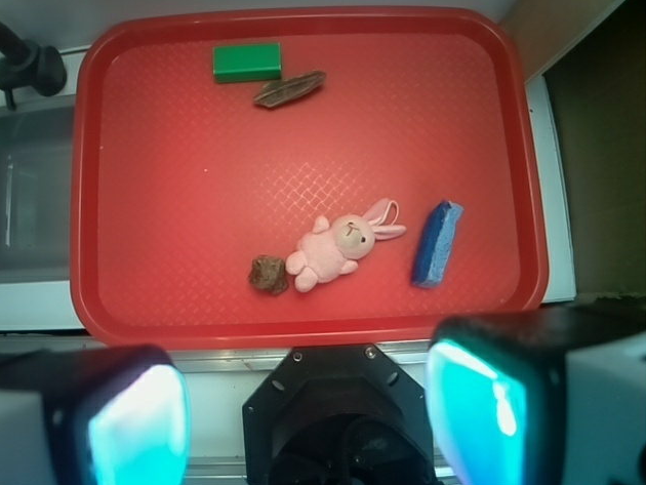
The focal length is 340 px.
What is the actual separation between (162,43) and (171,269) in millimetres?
220

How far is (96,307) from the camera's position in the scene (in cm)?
27.8

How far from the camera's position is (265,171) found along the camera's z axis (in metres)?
0.30

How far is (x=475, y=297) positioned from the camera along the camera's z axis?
0.989ft

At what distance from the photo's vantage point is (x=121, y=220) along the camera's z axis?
0.959ft

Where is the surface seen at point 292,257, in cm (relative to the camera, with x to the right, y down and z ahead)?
(-2.5, 1.3, 28.4)

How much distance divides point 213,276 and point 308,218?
0.318 feet

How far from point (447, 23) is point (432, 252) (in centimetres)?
22.6

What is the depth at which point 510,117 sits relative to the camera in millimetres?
317

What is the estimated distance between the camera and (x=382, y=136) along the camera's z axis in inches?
12.38

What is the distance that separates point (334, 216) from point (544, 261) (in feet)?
0.62

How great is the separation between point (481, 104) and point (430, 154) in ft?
0.25

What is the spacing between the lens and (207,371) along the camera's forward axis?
0.29 meters

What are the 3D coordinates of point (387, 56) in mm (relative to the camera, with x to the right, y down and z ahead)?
(62, -179, 324)

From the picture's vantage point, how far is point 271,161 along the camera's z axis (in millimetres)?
306

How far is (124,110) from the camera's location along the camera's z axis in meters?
0.30

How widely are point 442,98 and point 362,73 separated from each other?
80 mm

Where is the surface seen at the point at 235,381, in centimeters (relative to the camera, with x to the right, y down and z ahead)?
(-7.7, 12.3, 29.0)
